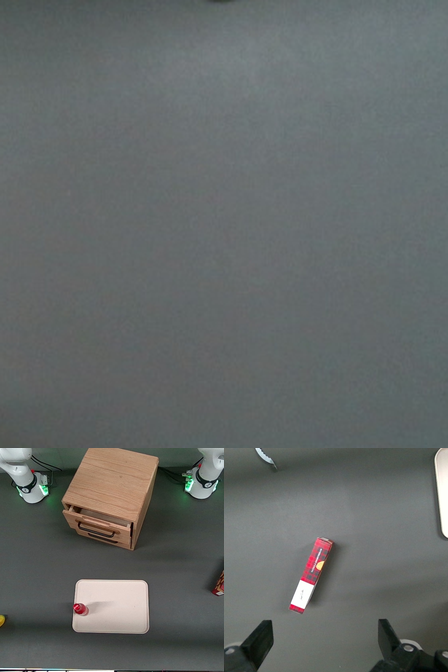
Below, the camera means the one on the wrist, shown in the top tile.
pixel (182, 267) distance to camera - 601 mm.
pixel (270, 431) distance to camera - 627 mm.
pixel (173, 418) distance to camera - 609 mm.
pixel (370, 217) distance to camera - 630 mm.
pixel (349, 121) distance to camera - 620 mm.
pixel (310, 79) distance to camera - 610 mm.
